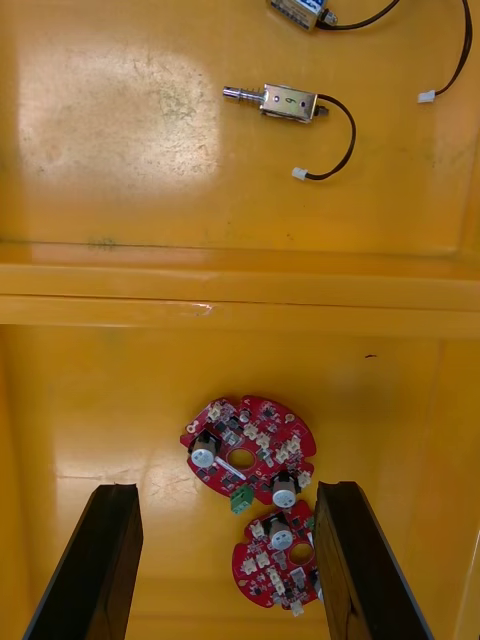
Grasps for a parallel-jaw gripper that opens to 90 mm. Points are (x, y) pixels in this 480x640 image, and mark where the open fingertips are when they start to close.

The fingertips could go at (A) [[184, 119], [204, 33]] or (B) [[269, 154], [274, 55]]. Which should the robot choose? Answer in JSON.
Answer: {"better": "B", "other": "misses"}

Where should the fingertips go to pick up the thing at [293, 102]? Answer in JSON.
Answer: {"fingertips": [[260, 135], [275, 67]]}

